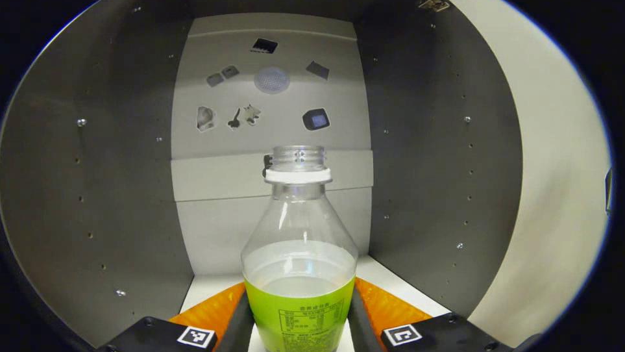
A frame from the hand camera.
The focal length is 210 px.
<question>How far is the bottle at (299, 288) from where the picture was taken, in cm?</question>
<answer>8.1 centimeters</answer>
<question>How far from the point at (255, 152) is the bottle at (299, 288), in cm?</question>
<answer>25.8 centimeters</answer>
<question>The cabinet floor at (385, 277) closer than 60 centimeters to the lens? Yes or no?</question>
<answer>yes</answer>
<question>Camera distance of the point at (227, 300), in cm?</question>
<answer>9.4 centimeters</answer>
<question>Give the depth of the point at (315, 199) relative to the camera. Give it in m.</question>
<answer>0.099 meters</answer>
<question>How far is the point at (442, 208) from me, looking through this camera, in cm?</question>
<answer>21.7 centimeters</answer>
